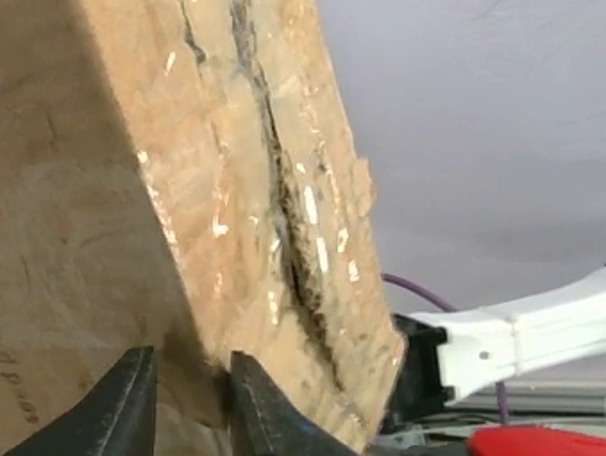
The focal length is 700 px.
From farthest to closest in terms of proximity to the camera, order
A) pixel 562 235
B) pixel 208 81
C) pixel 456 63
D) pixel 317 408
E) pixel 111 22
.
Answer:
pixel 562 235
pixel 456 63
pixel 317 408
pixel 208 81
pixel 111 22

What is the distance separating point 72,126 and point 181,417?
0.06 meters

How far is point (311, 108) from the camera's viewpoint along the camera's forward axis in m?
0.20

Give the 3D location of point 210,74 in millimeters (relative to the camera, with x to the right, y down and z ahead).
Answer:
(-20, -32, 150)

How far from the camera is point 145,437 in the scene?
121 millimetres

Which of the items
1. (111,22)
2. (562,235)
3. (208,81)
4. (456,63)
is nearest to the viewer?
(111,22)

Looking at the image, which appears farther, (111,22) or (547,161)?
(547,161)

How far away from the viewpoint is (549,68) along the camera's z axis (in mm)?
696

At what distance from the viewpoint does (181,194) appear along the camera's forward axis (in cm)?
13.4

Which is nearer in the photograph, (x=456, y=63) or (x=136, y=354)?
(x=136, y=354)

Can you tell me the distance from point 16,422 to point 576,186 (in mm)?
668

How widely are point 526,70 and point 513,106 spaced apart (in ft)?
0.12

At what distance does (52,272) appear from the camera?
14.0 cm

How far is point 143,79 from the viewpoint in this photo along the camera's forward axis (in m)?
0.13

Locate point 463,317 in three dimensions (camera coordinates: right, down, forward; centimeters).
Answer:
(12.1, 6.9, 55.4)

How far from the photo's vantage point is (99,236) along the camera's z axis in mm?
132

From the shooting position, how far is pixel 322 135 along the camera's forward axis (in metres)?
0.20

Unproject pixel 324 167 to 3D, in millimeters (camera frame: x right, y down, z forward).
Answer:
(5, -17, 203)

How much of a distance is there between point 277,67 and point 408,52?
1.869 feet

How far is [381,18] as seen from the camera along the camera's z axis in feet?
2.36

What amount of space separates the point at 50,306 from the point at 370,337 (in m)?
0.10

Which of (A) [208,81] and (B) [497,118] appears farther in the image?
(B) [497,118]

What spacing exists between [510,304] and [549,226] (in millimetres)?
212
